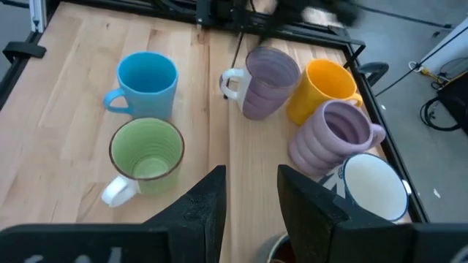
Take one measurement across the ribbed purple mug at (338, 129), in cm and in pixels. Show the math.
Real size ≈ 12.6 cm
Opposite edges: (290, 157), (365, 115)
Size in the image = √((365 - 290)² + (157 - 115)²) = 86 px
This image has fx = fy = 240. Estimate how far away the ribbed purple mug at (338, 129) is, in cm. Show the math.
Distance = focal length × real size / size in the image = 240 × 12.6 / 86 = 35.2 cm
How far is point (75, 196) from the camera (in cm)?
33.7
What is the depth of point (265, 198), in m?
0.360
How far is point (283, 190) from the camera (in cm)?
9.4
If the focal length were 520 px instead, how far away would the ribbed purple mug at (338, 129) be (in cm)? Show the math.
Distance = focal length × real size / size in the image = 520 × 12.6 / 86 = 76.2 cm
